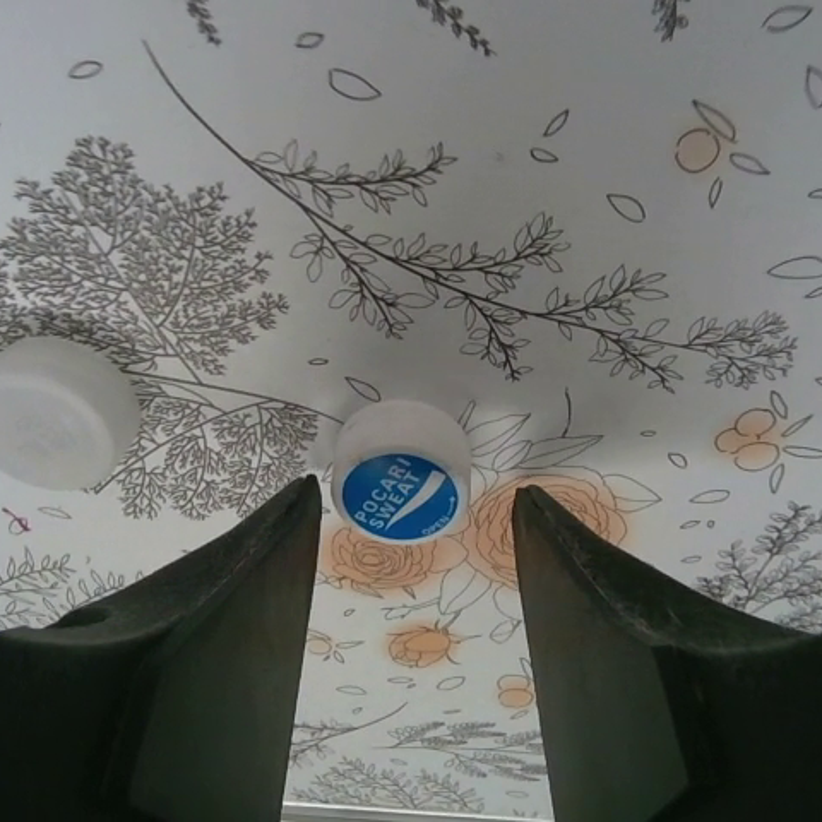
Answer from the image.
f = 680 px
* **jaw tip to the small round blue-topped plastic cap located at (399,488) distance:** 1.0 centimetres
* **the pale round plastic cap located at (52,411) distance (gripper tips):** 7.6 centimetres
